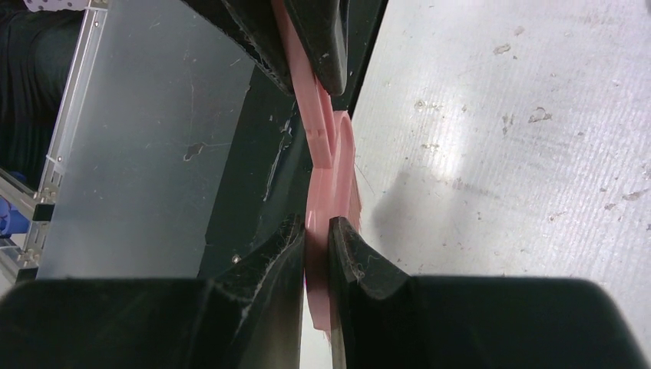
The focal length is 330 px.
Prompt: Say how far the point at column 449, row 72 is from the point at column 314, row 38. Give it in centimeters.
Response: 22.0 centimeters

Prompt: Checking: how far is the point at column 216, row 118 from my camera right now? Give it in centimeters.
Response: 40.0 centimeters

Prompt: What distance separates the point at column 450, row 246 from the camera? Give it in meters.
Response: 0.259 meters

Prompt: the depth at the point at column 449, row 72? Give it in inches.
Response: 10.8 inches

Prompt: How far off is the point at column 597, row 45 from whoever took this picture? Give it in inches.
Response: 8.9 inches

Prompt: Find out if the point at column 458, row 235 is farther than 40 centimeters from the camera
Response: no

